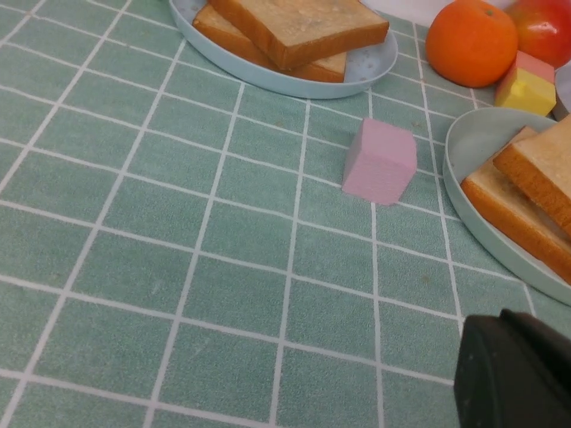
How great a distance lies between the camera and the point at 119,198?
277mm

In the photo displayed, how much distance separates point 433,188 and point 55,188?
23.4 cm

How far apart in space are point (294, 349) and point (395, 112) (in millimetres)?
235

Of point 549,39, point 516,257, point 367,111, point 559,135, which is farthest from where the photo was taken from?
point 549,39

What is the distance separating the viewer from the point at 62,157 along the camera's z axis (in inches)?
11.17

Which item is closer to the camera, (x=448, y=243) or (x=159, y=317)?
(x=159, y=317)

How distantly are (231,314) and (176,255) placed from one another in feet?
0.134

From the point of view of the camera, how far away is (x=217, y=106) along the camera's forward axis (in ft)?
1.161

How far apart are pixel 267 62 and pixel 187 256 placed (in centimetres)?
17.8

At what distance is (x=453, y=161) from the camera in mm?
384

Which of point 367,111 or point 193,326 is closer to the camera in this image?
point 193,326

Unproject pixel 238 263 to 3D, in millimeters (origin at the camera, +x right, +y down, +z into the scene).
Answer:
(-24, 25, 271)

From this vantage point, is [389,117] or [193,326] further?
[389,117]

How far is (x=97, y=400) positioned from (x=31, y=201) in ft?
0.350

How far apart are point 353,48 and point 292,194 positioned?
0.158 meters

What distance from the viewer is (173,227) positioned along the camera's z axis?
275 mm

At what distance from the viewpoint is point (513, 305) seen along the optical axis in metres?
0.308

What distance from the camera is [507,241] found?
13.56 inches

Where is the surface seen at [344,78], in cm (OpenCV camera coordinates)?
(4.6, -10.4, 41.5)

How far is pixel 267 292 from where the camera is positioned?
0.263 m

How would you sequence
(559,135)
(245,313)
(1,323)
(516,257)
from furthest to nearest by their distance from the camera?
(559,135), (516,257), (245,313), (1,323)

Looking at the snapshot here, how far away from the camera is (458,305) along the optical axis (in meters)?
0.296

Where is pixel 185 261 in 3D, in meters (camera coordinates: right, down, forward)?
(-0.049, 0.023, 0.262)
